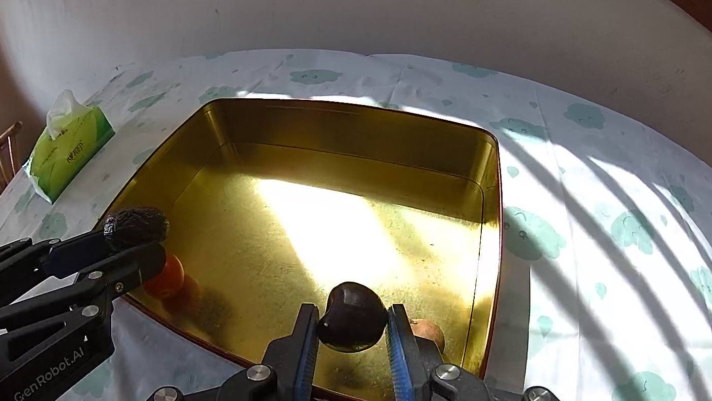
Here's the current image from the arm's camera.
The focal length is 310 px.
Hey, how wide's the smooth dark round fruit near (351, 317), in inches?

roughly 0.9 in

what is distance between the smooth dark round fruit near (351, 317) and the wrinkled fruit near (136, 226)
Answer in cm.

11.7 cm or so.

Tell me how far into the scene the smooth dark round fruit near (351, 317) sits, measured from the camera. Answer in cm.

Its depth is about 10.9 cm.

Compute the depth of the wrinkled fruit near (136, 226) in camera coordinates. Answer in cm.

It's about 13.1 cm away.

